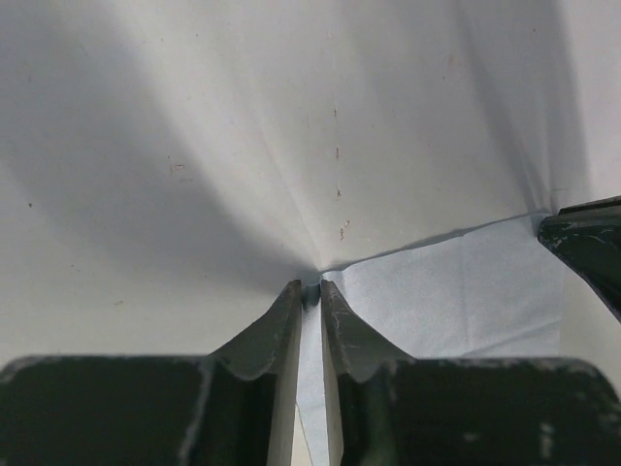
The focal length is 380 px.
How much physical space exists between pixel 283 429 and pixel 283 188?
8.7 centimetres

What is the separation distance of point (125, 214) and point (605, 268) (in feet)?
0.575

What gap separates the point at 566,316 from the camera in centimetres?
19.2

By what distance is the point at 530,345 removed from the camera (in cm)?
19.2

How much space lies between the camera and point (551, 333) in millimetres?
193

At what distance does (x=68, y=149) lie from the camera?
11.9 centimetres

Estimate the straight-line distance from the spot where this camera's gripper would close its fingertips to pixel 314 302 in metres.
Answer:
0.011

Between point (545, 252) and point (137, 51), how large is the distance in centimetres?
18.5

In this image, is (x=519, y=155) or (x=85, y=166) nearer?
(x=85, y=166)

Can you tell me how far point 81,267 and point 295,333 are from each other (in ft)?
0.269

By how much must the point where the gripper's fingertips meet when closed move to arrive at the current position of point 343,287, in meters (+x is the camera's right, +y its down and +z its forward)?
(0.014, 0.004, 0.007)

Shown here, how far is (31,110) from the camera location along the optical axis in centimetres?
11.4

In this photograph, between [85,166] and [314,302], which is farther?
[314,302]

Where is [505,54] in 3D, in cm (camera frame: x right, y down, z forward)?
(7.3, -6.9, 14.3)

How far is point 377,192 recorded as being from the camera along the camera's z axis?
14.8cm

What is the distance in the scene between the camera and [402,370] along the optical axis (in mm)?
34

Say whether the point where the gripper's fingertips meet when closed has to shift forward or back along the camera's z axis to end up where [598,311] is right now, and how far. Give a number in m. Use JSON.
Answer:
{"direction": "forward", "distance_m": 0.047}

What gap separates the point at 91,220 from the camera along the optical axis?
0.418 feet

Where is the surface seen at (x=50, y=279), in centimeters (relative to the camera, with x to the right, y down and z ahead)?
(-9.1, 1.5, 13.0)

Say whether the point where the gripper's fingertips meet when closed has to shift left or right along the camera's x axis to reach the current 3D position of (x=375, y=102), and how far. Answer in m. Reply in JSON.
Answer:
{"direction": "right", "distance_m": 0.024}

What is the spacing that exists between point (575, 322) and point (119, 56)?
0.766 feet

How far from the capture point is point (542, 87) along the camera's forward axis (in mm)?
151

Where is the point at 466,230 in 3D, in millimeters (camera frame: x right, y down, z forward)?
(65, -2, 162)

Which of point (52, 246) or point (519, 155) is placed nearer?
point (52, 246)

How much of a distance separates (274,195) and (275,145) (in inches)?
0.71
